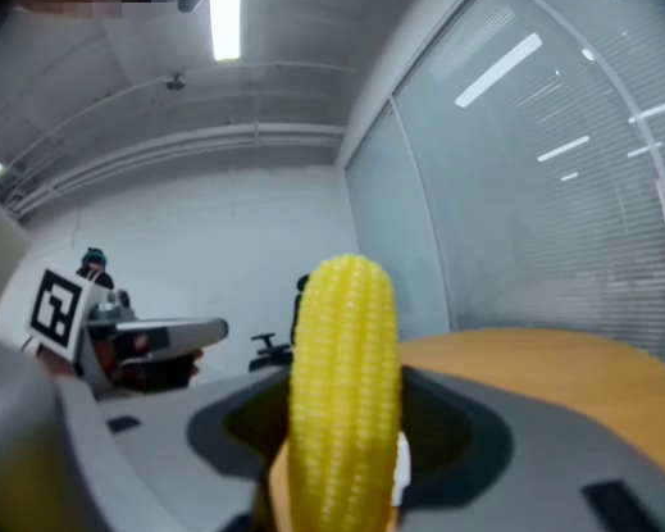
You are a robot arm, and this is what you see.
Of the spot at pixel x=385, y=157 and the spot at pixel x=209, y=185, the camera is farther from the spot at pixel x=209, y=185.
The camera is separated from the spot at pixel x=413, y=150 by 1.1 m.
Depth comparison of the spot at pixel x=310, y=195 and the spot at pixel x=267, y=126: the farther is the spot at pixel x=310, y=195.
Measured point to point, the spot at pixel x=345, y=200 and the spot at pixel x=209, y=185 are 1.6 m apart.
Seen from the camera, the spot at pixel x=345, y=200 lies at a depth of 2.2 m.
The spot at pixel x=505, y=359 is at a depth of 0.4 m.
